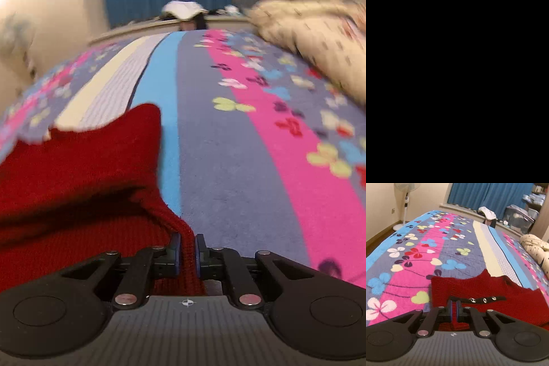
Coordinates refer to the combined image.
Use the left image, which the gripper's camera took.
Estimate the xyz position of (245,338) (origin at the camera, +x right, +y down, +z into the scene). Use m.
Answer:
(0.015, 0.038, 0.040)

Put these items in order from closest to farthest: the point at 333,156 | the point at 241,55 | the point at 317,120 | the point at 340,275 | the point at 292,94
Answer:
the point at 340,275 < the point at 333,156 < the point at 317,120 < the point at 292,94 < the point at 241,55

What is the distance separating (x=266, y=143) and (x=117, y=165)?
0.20 m

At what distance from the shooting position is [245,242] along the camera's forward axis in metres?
0.19

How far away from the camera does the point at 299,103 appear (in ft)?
1.22

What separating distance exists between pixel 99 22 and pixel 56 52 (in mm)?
545

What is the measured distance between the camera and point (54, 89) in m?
0.63

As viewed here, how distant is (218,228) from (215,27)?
185.5cm

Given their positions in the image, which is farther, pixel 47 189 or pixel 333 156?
pixel 333 156

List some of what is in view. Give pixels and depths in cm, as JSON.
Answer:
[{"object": "bedspread", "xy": [246, 168], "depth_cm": 25.0}, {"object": "garment", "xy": [64, 183], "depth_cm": 19.9}]

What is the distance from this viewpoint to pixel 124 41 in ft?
3.52

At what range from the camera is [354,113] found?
0.35 metres

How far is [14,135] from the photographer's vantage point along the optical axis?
44.3 cm

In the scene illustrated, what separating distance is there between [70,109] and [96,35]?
1.71 meters

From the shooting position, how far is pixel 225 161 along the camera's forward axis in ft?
0.86

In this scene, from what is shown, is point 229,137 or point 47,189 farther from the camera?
point 229,137

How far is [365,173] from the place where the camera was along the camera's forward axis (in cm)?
22.7

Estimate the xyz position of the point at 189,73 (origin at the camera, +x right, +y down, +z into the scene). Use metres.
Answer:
(0.017, -0.287, 0.505)
